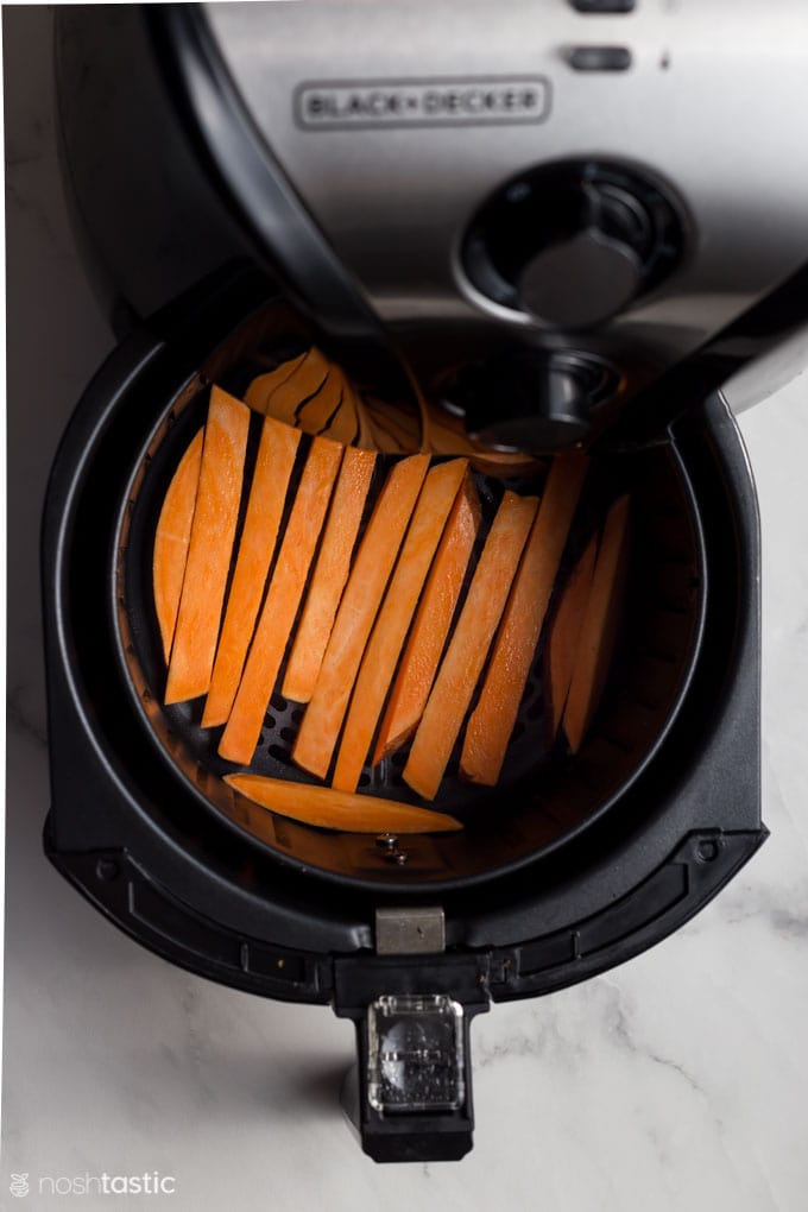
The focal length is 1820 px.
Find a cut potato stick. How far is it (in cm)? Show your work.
Pixel: (395, 618)
Edge pixels: (339, 788), (453, 461)
Apparent size = √((453 - 339)² + (788 - 461)²) = 346 px
Actual size ≈ 13.1 cm
Distance from the camera = focal length · actual size / apparent size = 1820 · 13.1 / 346 = 68.9 cm
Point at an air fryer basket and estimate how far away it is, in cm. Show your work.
Pixel: (532, 765)
Edge pixels: (115, 600), (673, 717)
Apparent size = √((673 - 115)² + (717 - 600)²) = 570 px
Actual size ≈ 20.5 cm
Distance from the camera = focal length · actual size / apparent size = 1820 · 20.5 / 570 = 65.5 cm
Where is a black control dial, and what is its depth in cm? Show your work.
Pixel: (573, 241)
Edge pixels: (464, 260), (682, 225)
Apparent size = √((682 - 464)² + (260 - 225)²) = 221 px
Actual size ≈ 6.0 cm
Distance from the camera = focal length · actual size / apparent size = 1820 · 6.0 / 221 = 49.4 cm
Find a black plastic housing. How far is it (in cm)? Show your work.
Pixel: (333, 914)
Edge pixels: (49, 660), (733, 871)
Apparent size = √((733 - 49)² + (871 - 660)²) = 716 px
Actual size ≈ 23.8 cm
Distance from the camera = focal length · actual size / apparent size = 1820 · 23.8 / 716 = 60.5 cm
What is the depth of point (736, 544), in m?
0.61
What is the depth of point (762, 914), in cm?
74.7
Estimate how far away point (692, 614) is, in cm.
62.0
